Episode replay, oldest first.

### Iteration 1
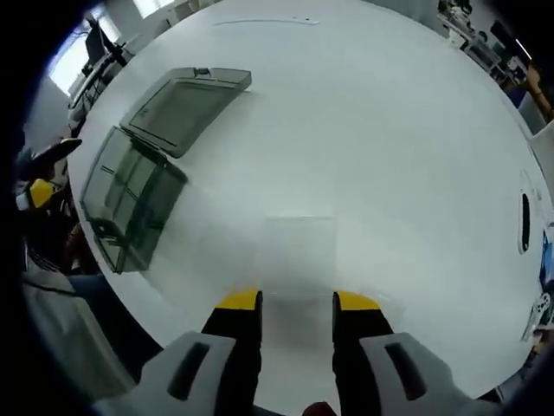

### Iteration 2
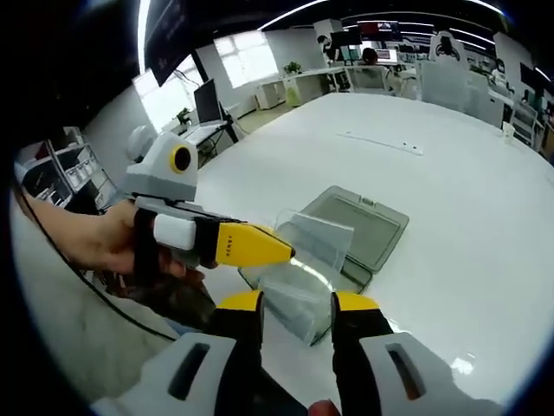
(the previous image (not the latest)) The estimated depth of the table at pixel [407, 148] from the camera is 15.5 centimeters.
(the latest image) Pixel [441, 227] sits 24.3 centimeters from the camera.
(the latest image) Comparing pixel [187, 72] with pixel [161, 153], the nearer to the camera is pixel [161, 153].
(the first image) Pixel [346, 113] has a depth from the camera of 16.6 centimeters.
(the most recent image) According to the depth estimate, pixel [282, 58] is 375.1 centimeters from the camera.
